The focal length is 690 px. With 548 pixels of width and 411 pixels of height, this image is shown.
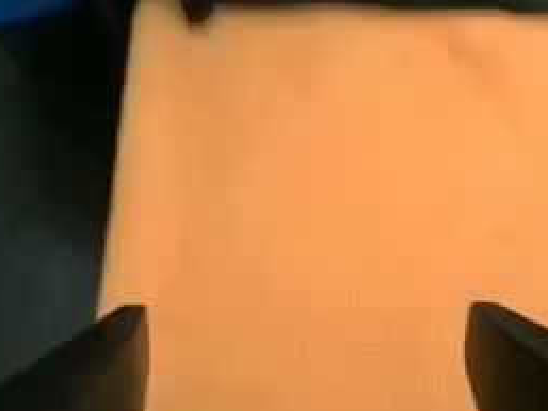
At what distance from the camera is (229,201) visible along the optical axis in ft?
0.62

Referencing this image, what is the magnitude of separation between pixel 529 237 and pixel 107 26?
0.461 ft

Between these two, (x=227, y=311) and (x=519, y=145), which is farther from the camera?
(x=519, y=145)

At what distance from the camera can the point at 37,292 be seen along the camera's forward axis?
175mm

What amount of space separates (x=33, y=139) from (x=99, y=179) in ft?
0.08

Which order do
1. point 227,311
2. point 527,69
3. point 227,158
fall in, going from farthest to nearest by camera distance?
point 527,69 → point 227,158 → point 227,311

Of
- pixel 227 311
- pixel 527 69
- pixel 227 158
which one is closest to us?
pixel 227 311

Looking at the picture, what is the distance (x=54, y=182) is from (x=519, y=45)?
151 millimetres

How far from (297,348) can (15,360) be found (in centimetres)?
6.9

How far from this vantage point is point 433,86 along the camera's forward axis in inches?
8.51

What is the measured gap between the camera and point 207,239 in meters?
0.18

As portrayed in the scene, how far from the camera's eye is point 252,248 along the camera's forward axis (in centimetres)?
18.3

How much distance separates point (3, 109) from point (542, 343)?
0.555 ft

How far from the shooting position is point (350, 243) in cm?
18.7

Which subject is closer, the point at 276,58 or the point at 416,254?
the point at 416,254

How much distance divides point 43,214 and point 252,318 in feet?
0.21

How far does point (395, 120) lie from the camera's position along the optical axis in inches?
8.23

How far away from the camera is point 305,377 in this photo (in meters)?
0.17

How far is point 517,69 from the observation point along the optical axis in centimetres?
22.0

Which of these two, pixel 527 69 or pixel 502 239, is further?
pixel 527 69

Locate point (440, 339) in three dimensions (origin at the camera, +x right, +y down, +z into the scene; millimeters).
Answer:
(42, 34, 175)

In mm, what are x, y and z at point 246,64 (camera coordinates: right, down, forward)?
(-9, -43, 215)

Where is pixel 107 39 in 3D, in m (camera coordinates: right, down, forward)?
(-0.054, -0.053, 0.221)
